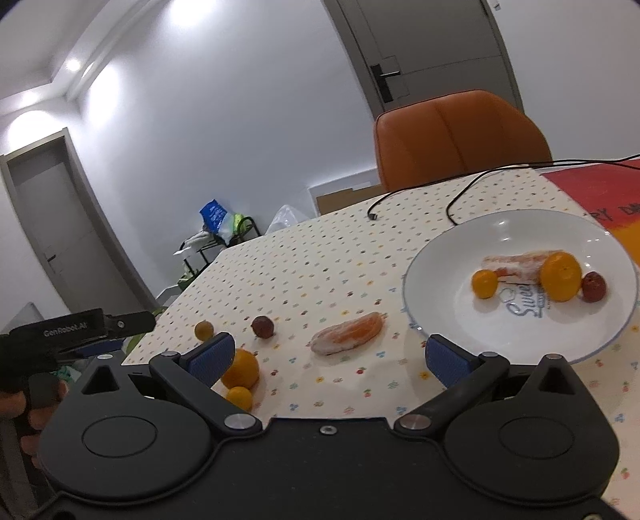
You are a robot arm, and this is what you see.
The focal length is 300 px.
Depth estimate for the peeled orange segment at (x=346, y=333), please.
Answer:
Looks like 25.6 centimeters.
distance from camera to the point at (x=549, y=221)?
Answer:
It's about 24.4 centimeters away.
Figure out the depth difference between the small yellow fruit at (x=238, y=398) and the closer white plate at (x=520, y=349)
Answer:
That's about 4.8 centimeters.
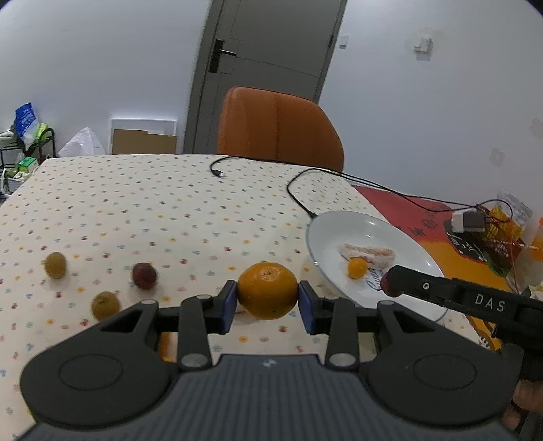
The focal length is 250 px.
Depth estimate for the flat cardboard box at (x=144, y=141), please.
Answer:
Looks like 143.1 centimeters.
distance from camera to the orange leather dining chair at (x=278, y=129)?
Answer:
It's about 72.6 centimeters away.
Figure out the depth difference between the point at (x=144, y=54) and the closer point at (x=136, y=228)
Answer:
That's about 87.4 centimeters.
